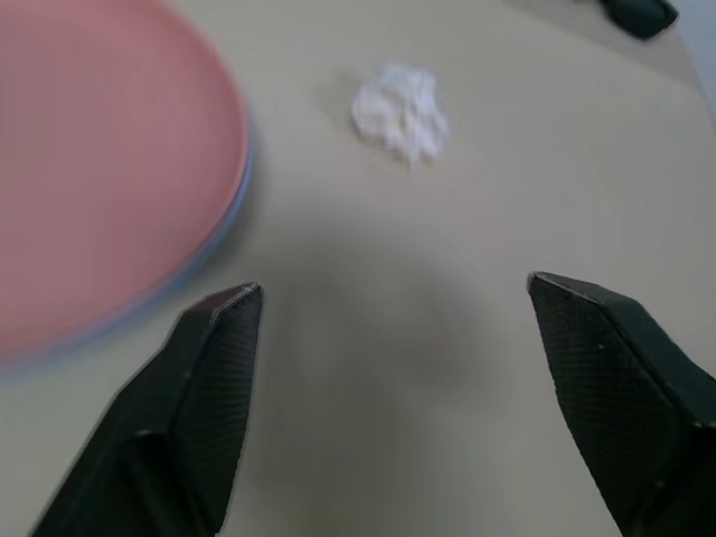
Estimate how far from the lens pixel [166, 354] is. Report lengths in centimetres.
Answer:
It's 6.7 centimetres away.
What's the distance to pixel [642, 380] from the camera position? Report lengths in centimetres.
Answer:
That's 6.3 centimetres.
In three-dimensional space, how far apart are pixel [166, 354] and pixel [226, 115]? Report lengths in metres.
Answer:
~0.145 metres
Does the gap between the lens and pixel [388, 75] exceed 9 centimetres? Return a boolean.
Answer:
true
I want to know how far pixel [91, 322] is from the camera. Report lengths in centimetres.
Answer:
Somewhere near 12.8 centimetres.
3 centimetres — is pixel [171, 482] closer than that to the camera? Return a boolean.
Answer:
false
